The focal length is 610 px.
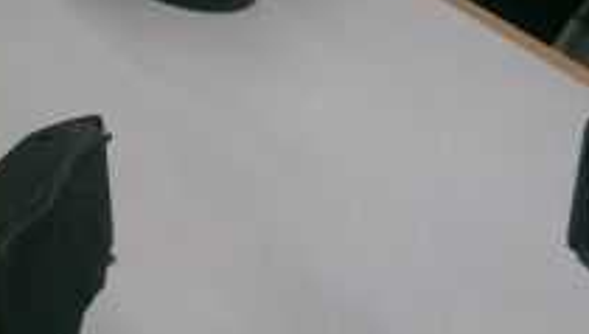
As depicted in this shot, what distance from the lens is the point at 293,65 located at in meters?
0.29

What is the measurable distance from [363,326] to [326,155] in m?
0.08

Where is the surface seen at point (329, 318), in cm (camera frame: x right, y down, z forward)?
(1.0, 4.4, 18.3)

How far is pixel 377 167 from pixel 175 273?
103mm

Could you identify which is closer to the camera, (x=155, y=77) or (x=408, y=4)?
(x=155, y=77)

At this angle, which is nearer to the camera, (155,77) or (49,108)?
(49,108)

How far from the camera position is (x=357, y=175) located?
0.24 m

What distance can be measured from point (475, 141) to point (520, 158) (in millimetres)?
23

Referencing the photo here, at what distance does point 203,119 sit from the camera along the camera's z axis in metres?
0.23

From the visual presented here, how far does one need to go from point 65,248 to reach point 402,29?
1.054ft

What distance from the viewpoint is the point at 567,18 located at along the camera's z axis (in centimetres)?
157.8

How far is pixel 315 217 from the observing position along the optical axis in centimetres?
21.3

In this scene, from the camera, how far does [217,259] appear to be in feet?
0.61

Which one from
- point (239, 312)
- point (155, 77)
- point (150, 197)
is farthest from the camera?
point (155, 77)

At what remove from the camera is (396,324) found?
0.19m

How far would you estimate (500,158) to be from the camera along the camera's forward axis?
28.5 centimetres

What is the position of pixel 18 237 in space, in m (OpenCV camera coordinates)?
(-0.030, 0.007, 0.065)

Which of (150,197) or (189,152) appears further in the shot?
(189,152)

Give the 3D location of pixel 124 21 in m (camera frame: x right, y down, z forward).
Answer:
(-0.077, -0.066, 0.271)

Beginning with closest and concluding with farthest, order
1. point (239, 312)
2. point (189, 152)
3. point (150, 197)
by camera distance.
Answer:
point (239, 312) → point (150, 197) → point (189, 152)

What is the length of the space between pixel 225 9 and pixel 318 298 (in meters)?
0.17

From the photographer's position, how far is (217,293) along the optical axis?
0.577ft

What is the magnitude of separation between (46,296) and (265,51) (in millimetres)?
229
